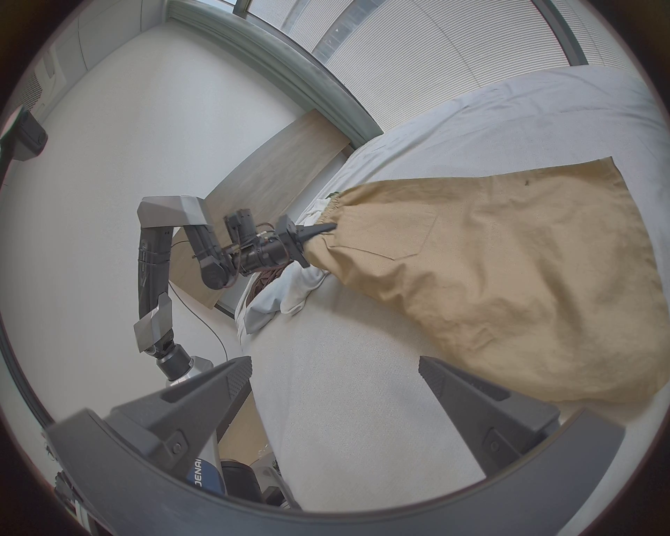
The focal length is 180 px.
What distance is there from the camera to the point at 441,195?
0.725ft

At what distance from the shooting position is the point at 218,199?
86.0 cm

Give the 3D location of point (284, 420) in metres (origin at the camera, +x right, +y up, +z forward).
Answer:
(-0.077, -0.233, 0.222)

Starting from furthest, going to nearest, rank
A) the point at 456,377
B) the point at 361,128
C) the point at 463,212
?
the point at 361,128, the point at 463,212, the point at 456,377

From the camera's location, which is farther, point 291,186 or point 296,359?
point 291,186

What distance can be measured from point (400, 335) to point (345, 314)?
109 millimetres

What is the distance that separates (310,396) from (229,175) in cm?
112.3

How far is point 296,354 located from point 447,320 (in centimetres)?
26.6

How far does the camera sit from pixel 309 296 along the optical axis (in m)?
0.405

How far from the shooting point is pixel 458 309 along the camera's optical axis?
0.121 meters

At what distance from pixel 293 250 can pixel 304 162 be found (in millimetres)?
1035

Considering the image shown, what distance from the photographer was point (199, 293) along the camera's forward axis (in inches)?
32.48

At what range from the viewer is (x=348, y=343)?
244 mm

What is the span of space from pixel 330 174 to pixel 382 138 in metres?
0.444

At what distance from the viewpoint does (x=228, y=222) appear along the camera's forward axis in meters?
0.289

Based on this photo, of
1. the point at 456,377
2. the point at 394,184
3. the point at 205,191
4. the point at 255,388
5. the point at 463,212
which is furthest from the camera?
the point at 205,191

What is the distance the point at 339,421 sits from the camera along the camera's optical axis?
0.171 m

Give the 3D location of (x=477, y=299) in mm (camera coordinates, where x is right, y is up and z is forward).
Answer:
(109, -23, 114)

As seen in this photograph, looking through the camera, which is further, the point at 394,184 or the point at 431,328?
the point at 394,184

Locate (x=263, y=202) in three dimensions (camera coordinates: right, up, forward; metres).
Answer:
(-0.410, 0.384, 0.972)

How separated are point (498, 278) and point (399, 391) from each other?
139mm

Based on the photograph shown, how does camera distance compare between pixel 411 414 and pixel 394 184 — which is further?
pixel 394 184

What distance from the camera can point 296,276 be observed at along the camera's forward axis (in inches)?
16.49
